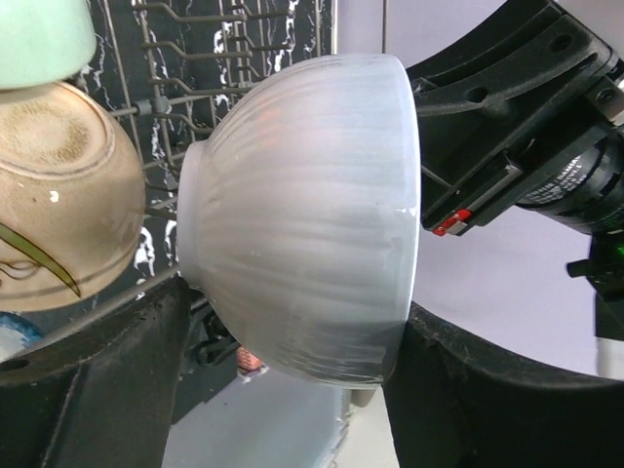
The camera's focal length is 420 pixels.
> fingertips to the white bowl at pixel 299,195 under 10 cm?
[1] Yes
[2] No
1
> How far is the tan bowl at pixel 12,192 displaced sideways from the gripper fingers?
[1] 10.1 cm right
[2] 10.1 cm left
2
> Along the gripper's pointing direction, would the tan bowl at pixel 12,192 lie beyond a 1.5 cm advance?
[1] No
[2] Yes
2
